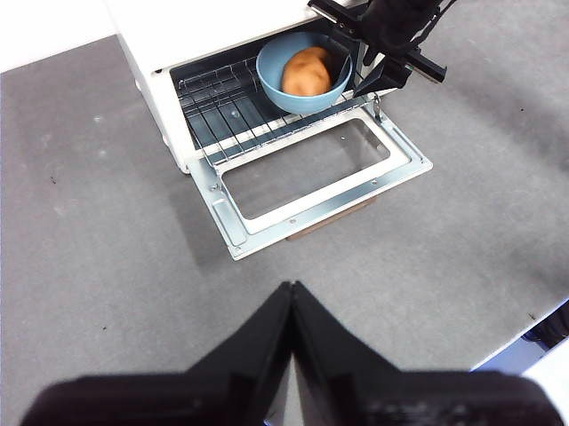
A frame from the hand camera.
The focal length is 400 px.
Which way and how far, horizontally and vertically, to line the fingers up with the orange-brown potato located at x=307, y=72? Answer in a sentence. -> It needs 19mm to the right and 60mm up.
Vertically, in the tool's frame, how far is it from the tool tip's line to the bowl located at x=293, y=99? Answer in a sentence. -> I'd say 29mm up.
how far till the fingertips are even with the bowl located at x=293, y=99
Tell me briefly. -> 410mm from the fingertips.
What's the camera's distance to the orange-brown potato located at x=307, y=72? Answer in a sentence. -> The camera is 506mm from the orange-brown potato located at x=307, y=72.
